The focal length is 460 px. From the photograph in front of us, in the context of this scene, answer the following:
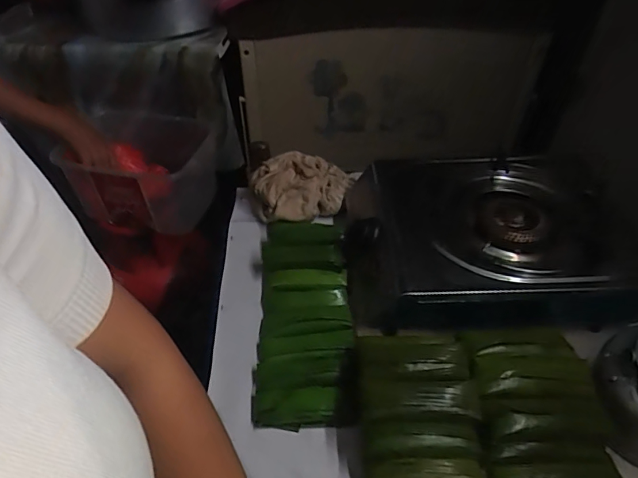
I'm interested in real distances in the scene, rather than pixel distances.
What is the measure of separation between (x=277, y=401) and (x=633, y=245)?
1.563ft

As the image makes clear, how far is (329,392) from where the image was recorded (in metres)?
0.575

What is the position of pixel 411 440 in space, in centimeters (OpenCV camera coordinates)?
(9.7, 21.3, 50.0)

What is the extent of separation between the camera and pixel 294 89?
1.016m

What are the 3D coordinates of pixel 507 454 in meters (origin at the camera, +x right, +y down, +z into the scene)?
(0.194, 0.224, 0.500)

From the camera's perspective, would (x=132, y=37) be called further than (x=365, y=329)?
Yes

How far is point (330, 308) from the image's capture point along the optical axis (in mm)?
664

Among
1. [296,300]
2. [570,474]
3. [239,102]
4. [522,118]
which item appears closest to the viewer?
[570,474]

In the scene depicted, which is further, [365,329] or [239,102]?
[239,102]

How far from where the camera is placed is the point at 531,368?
535mm

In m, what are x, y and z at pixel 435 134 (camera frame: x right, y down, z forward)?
(0.269, -0.244, 1.108)

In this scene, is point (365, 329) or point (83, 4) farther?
point (83, 4)

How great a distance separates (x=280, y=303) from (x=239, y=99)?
0.560m

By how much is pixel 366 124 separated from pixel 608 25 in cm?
47.0

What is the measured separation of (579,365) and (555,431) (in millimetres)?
92

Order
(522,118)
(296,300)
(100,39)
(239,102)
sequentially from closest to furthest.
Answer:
(296,300), (100,39), (239,102), (522,118)

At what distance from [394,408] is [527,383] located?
14.8 centimetres

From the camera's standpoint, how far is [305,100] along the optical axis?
1.042 m

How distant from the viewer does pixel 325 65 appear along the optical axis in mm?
978

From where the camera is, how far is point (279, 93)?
1.026 metres

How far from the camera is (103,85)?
0.945 meters

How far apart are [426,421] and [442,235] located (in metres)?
0.251

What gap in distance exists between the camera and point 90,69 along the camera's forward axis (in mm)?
924
